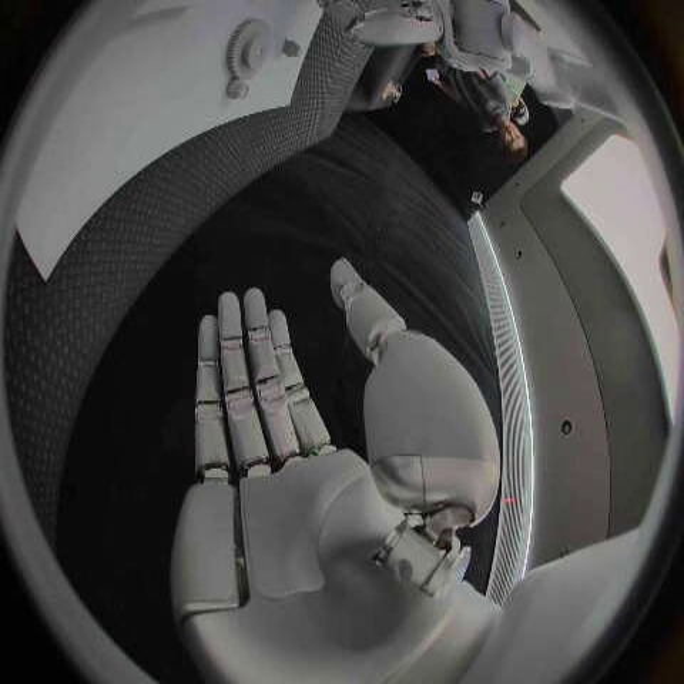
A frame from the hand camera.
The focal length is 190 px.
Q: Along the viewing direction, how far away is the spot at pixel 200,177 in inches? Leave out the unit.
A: 7.0
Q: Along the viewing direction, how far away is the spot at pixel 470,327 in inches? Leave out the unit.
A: 44.5
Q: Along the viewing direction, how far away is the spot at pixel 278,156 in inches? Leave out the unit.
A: 13.5
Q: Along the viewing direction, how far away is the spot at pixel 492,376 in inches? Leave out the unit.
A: 44.1
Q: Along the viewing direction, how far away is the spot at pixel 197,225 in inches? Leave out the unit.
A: 9.1
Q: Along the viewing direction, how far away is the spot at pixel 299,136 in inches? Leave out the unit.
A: 14.5
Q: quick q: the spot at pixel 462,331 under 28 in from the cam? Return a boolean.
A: false
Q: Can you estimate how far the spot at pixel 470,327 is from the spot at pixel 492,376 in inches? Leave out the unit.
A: 14.0
